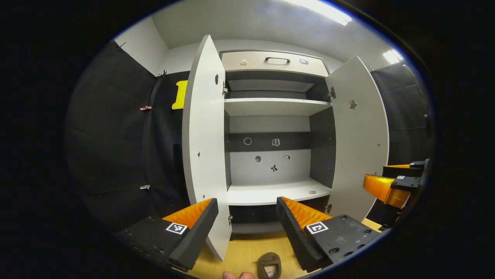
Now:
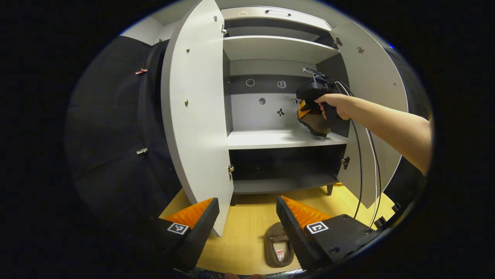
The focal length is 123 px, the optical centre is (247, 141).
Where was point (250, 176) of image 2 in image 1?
[246, 220]
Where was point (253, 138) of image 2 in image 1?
[248, 195]
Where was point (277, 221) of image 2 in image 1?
[269, 255]
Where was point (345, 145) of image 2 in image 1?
[328, 196]
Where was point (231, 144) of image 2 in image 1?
[230, 200]
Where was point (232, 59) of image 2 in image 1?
[232, 115]
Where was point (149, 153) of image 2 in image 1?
[152, 190]
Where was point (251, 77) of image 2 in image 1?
[249, 135]
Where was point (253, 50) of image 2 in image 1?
[250, 110]
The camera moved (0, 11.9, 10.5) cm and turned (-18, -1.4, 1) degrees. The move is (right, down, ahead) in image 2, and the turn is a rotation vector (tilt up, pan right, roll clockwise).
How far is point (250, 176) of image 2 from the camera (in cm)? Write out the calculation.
Same point in image 1: (246, 220)
Lens distortion: too large to triangulate
Depth by eye: about 52.3 cm
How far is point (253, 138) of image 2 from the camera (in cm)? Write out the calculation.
Same point in image 1: (248, 195)
Lens distortion: too large to triangulate
Depth by eye: about 45.8 cm
